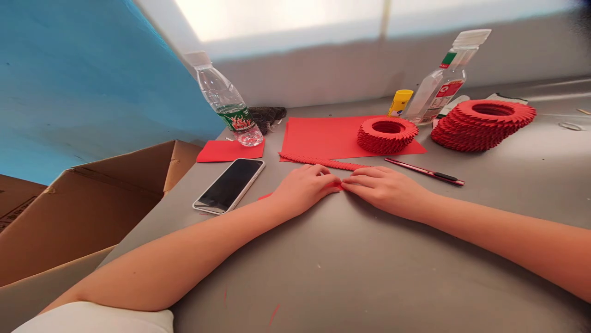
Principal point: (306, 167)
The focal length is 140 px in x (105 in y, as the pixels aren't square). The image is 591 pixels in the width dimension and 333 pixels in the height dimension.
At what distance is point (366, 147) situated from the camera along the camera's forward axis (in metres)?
0.317

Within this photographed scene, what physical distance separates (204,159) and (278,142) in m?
0.182

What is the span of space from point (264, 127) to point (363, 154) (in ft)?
0.957

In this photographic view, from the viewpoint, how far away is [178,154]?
48.8cm

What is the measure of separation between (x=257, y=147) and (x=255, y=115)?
0.544ft

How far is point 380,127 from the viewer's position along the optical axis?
13.02 inches

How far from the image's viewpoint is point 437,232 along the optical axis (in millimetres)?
192

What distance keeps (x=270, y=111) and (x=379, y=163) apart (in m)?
0.385

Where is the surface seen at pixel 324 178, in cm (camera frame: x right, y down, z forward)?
(2.6, 2.2, 21.5)

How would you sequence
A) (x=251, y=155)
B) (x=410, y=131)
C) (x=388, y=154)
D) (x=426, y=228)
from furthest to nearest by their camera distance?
(x=251, y=155) → (x=388, y=154) → (x=410, y=131) → (x=426, y=228)

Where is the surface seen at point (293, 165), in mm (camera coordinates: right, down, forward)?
(-29, -4, 314)

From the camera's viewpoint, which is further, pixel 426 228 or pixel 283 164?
pixel 283 164

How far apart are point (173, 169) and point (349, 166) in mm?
499

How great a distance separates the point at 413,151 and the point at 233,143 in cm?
43.3

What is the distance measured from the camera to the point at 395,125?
1.028 feet

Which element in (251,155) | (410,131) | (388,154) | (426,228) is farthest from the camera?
(251,155)

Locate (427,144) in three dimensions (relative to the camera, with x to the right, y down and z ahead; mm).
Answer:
(273, -67, 327)

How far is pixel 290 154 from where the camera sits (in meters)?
0.328

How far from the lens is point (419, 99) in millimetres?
363

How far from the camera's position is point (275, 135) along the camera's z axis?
1.357 ft

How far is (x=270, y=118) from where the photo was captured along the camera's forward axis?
1.479ft
